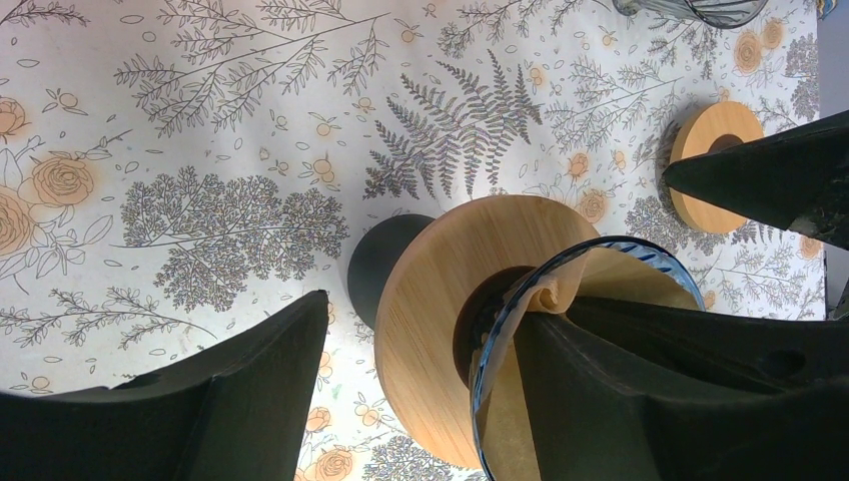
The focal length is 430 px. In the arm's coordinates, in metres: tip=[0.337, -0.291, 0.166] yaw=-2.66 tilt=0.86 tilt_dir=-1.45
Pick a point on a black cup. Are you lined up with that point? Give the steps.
Black cup: pixel (380, 261)
Going straight down, the gripper lands at: (406, 291)
Error right in the image ≈ 0.025 m, after correcting for the viewing angle (in raw pixels, the point is left of the landing spot)
Error up in the image ≈ -0.004 m
Image right, in the arm's axes = (cos(yaw), sin(yaw)) = (cos(-2.66), sin(-2.66)) = (-0.886, -0.463)
Image up, in the arm's axes = (-sin(yaw), cos(yaw)) = (0.463, -0.886)
Move = error right · image right + error up · image up = 0.025 · (-0.886, -0.463) + (-0.004) · (0.463, -0.886) = (-0.024, -0.008) m
New position = tip + move = (0.337, -0.291) + (-0.024, -0.008) = (0.313, -0.299) m
Distance to move = √((-0.024)² + (-0.008)²) = 0.025 m
Lined up (within 0.02 m)? 0.025 ≥ 0.02, so no
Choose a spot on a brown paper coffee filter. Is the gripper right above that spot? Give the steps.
Brown paper coffee filter: pixel (546, 296)
Going straight down, the gripper lands at: (406, 291)
Error right in the image ≈ 0.022 m
Error up in the image ≈ 0.008 m
Image right, in the arm's axes = (cos(yaw), sin(yaw)) = (cos(-2.66), sin(-2.66)) = (-0.886, -0.463)
Image up, in the arm's axes = (-sin(yaw), cos(yaw)) = (0.463, -0.886)
Move = error right · image right + error up · image up = 0.022 · (-0.886, -0.463) + 0.008 · (0.463, -0.886) = (-0.016, -0.017) m
New position = tip + move = (0.337, -0.291) + (-0.016, -0.017) = (0.321, -0.308) m
Distance to move = √((-0.016)² + (-0.017)²) = 0.023 m
Lined up (within 0.02 m)? 0.023 ≥ 0.02, so no
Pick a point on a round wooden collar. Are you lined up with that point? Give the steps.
Round wooden collar: pixel (441, 311)
Going straight down, the gripper lands at: (406, 291)
Error right in the image ≈ 0.015 m
Error up in the image ≈ -0.009 m
Image right, in the arm's axes = (cos(yaw), sin(yaw)) = (cos(-2.66), sin(-2.66)) = (-0.886, -0.463)
Image up, in the arm's axes = (-sin(yaw), cos(yaw)) = (0.463, -0.886)
Move = error right · image right + error up · image up = 0.015 · (-0.886, -0.463) + (-0.009) · (0.463, -0.886) = (-0.017, 0.001) m
New position = tip + move = (0.337, -0.291) + (-0.017, 0.001) = (0.320, -0.290) m
Distance to move = √((-0.017)² + 0.001²) = 0.017 m
Lined up (within 0.02 m)? 0.017 < 0.02, so yes
